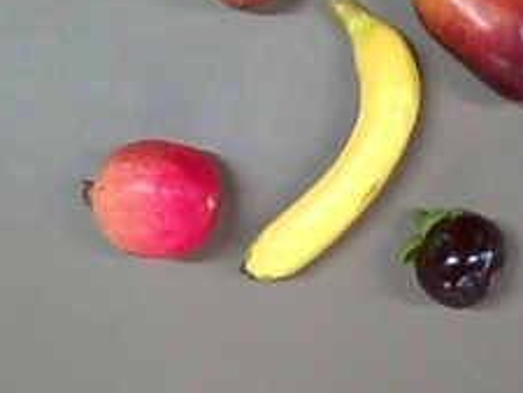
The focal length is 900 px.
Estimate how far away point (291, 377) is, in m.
0.627
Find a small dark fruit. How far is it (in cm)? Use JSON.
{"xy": [456, 259], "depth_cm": 55.8}
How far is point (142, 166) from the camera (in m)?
0.547
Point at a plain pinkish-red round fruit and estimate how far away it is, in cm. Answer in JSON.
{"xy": [159, 198], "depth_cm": 54.9}
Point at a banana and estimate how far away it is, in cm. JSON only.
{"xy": [356, 147], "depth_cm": 57.0}
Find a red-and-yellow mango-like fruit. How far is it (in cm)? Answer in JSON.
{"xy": [484, 8], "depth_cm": 53.4}
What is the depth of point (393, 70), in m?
0.565
